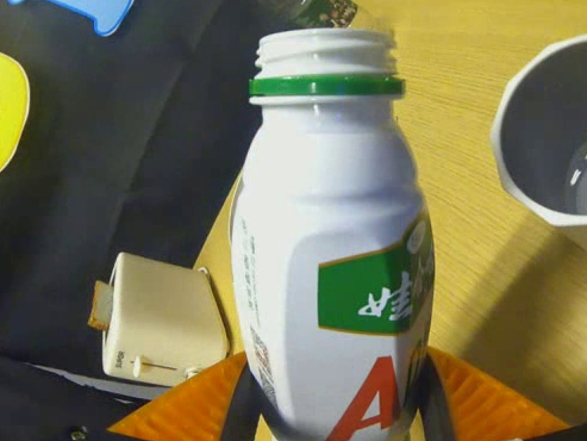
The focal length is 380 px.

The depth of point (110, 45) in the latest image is 607 mm.
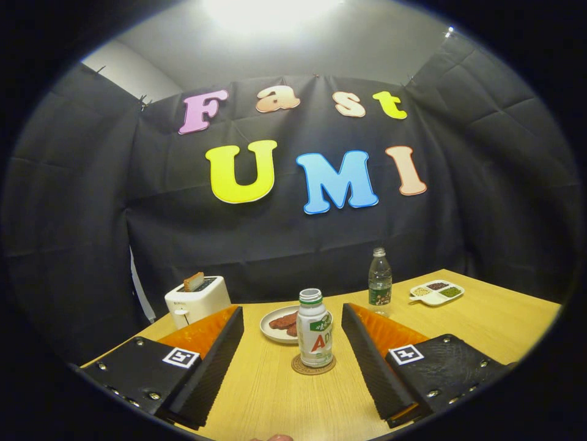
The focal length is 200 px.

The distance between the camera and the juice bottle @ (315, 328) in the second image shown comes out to 256 mm.
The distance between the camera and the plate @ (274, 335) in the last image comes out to 423 mm.
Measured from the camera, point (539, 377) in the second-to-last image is 161 mm away.
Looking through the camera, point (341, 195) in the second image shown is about 808 mm away.
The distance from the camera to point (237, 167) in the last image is 815 mm.
